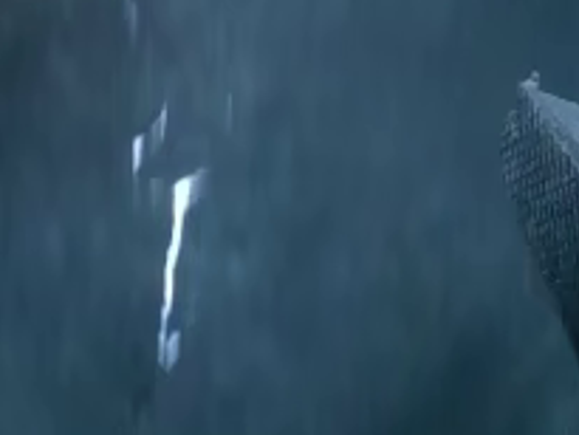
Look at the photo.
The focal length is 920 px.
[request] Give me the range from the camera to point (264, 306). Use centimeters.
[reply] 28.2 cm
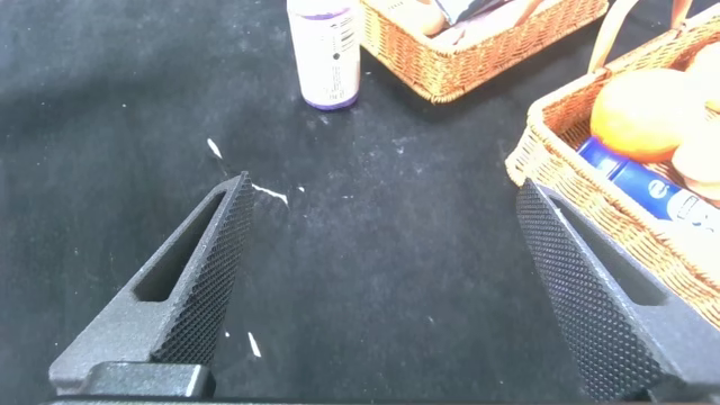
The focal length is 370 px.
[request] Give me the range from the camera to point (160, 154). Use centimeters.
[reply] 38.2 cm
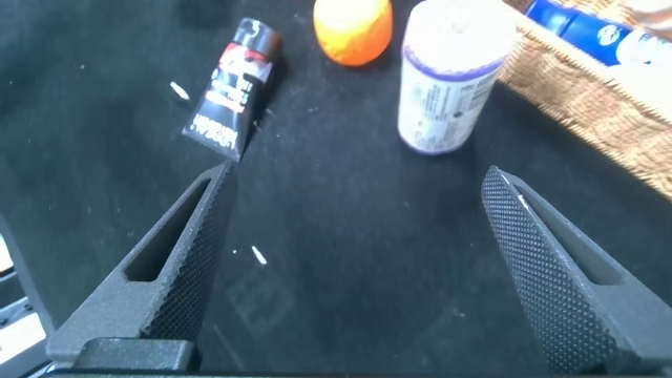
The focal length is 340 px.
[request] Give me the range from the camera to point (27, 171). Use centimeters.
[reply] 37.6 cm
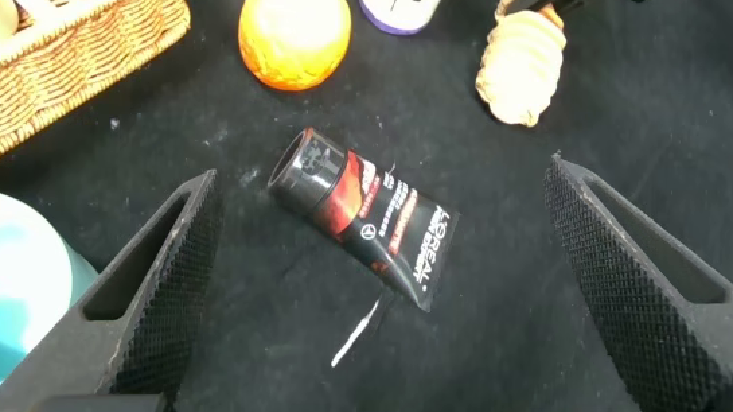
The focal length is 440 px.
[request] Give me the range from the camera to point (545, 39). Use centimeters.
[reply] 35.4 cm
